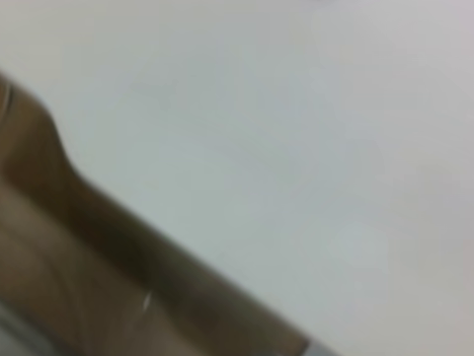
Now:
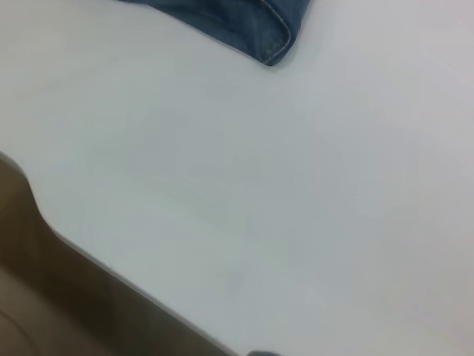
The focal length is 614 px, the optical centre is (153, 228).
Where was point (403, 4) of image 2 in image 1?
out of view
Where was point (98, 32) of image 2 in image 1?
out of view
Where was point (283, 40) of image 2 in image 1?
out of view
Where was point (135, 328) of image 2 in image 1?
[158, 260]
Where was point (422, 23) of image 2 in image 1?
out of view
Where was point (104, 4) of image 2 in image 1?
out of view
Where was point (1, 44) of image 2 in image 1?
out of view
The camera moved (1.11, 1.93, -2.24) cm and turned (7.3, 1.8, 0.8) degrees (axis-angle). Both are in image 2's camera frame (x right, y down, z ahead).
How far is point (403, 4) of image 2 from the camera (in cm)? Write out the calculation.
In image 1: out of view, so can't triangulate
Estimated depth ≈ 44.2 cm
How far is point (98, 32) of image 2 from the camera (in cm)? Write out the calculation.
In image 1: out of view, so can't triangulate
Estimated depth ≈ 45.8 cm
